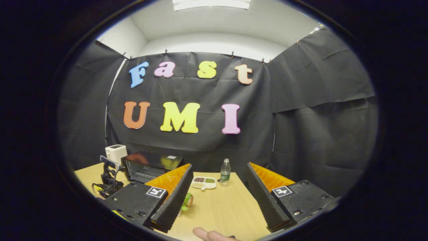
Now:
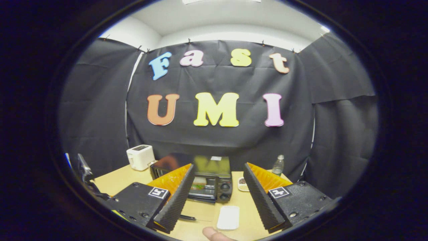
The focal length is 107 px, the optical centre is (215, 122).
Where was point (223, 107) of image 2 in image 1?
[185, 116]
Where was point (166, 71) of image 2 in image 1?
[141, 80]
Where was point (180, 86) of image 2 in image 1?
[152, 95]
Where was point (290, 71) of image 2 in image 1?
[253, 82]
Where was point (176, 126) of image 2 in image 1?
[146, 130]
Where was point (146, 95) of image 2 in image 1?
[124, 101]
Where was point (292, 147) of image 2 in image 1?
[250, 153]
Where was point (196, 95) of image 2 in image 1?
[164, 104]
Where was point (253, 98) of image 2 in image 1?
[213, 108]
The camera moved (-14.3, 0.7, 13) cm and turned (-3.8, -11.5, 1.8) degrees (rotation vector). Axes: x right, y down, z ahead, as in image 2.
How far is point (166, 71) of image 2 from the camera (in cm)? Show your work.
Same point in image 1: (141, 80)
Lens distortion: too large to triangulate
Depth by eye ≈ 84.5 cm
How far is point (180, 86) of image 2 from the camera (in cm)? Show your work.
Same point in image 1: (152, 95)
Lens distortion: too large to triangulate
Depth by eye ≈ 85.0 cm
